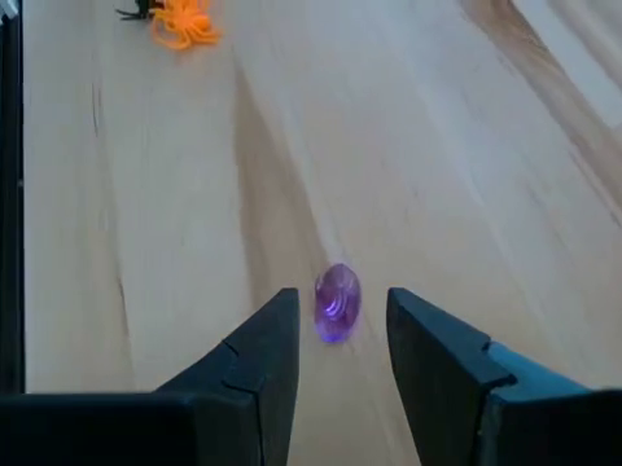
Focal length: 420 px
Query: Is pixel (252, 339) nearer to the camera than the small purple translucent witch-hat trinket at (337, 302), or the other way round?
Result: pixel (252, 339)
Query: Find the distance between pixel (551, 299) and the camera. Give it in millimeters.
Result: 117
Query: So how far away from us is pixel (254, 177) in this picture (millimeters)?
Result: 162
